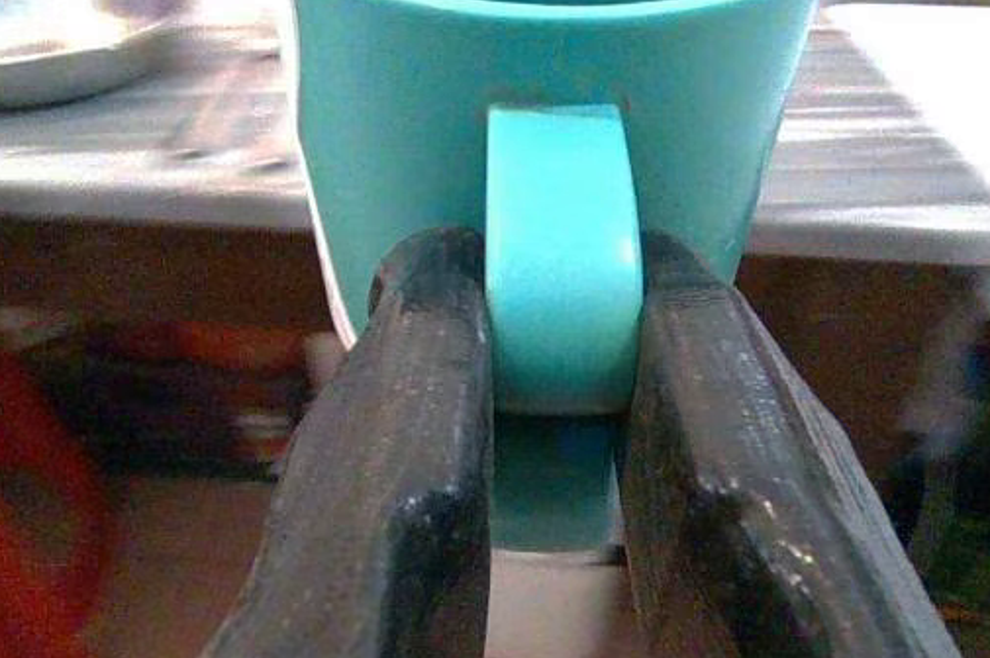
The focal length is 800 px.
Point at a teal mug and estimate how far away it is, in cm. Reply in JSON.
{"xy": [551, 28], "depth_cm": 7.7}
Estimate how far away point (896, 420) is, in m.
0.361
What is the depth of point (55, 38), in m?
0.468
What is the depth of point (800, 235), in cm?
30.6
